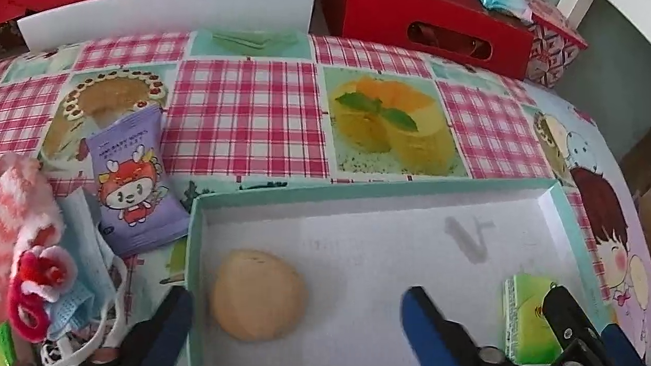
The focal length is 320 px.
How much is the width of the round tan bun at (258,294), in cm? around 4.9 cm
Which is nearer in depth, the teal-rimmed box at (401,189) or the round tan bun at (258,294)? the round tan bun
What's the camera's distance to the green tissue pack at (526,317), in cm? around 15.5 cm
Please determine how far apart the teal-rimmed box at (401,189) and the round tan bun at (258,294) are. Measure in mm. around 106 mm
